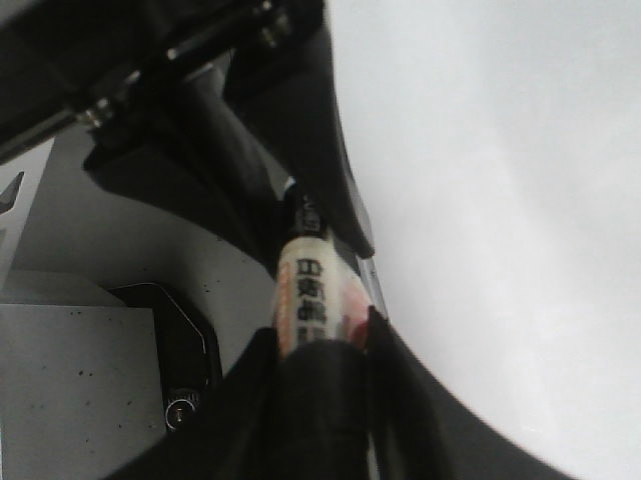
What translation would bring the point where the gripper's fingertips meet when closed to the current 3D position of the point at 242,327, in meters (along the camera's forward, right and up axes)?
(0.986, -0.169, -0.190)

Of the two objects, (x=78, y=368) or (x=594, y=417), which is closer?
(x=594, y=417)

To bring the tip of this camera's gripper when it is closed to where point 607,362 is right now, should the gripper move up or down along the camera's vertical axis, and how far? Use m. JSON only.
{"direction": "down", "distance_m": 0.048}

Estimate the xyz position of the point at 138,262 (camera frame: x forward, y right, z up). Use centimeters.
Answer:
(113.6, -41.0, -7.8)

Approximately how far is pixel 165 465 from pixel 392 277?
0.37 m

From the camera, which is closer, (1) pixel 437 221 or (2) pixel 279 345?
(2) pixel 279 345

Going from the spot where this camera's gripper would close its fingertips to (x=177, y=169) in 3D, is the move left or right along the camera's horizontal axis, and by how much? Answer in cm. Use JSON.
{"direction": "left", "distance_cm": 3.7}

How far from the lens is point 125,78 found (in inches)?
3.95

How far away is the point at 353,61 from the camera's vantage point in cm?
45.1

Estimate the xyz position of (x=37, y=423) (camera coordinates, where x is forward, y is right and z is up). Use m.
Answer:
(0.566, -0.318, -0.222)

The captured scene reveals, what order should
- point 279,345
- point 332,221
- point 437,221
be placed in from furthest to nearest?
point 437,221 → point 332,221 → point 279,345

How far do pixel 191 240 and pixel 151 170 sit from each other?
1.07m

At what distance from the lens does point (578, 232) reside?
0.32 metres

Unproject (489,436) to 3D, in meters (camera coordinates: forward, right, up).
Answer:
(0.070, 0.024, -0.029)

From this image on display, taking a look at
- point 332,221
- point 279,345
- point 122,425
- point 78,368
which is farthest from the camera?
point 122,425

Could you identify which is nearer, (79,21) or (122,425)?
(79,21)

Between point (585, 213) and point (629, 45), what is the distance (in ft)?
0.34

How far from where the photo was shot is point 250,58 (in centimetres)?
10.5

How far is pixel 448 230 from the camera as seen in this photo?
0.39m

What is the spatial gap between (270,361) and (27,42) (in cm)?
7.3

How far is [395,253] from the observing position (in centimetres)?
42.2

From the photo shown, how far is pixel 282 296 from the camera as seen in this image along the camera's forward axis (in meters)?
0.12

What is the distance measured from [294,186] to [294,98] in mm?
51

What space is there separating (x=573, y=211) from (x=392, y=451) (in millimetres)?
300

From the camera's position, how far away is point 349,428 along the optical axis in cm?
9.0

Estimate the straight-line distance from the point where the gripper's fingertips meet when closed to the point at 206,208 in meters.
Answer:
0.05

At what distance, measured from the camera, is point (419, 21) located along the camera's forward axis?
0.41m
